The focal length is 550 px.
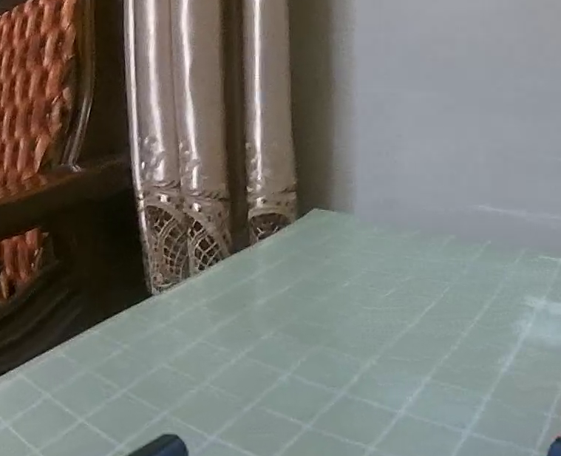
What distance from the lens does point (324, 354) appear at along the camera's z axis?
33.5cm

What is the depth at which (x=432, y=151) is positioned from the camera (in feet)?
1.92

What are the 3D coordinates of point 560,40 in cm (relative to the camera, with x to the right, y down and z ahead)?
(26.3, -19.4, 46.7)

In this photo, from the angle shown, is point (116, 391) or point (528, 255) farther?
point (528, 255)

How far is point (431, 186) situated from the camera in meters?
0.59

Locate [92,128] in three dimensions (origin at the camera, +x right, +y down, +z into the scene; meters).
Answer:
(-0.252, -0.136, 0.695)

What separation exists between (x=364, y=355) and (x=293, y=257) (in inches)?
7.25

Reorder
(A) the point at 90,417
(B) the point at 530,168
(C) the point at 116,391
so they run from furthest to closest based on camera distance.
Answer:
(B) the point at 530,168
(C) the point at 116,391
(A) the point at 90,417

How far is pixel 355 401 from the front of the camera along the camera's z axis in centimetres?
28.6

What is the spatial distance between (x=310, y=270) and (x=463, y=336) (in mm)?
160

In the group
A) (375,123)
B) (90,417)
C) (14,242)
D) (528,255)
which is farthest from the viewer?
(14,242)

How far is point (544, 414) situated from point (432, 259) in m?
0.23

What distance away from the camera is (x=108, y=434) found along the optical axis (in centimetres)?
26.9

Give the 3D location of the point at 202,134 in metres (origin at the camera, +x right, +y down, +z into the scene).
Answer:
(-0.086, -0.102, 0.588)

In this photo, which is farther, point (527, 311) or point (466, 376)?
point (527, 311)

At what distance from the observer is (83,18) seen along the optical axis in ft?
2.22

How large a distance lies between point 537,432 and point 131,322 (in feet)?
0.94

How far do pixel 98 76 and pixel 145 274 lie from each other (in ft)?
0.91

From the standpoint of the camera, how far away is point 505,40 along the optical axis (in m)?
0.50

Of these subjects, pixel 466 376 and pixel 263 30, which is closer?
pixel 466 376

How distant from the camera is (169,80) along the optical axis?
593 mm

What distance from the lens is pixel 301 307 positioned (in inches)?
15.73

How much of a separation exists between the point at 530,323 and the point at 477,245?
0.540ft
